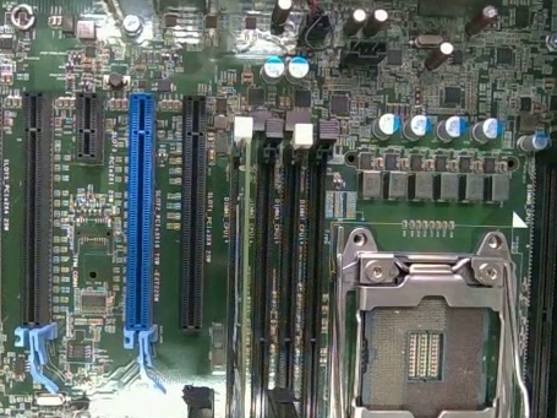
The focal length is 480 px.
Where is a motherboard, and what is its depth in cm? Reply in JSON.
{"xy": [121, 201], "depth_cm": 19.3}
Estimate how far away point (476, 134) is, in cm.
19.3
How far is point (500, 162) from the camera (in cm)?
19.6
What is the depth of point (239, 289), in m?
0.19
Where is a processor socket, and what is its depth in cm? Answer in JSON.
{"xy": [426, 352], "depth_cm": 19.6}
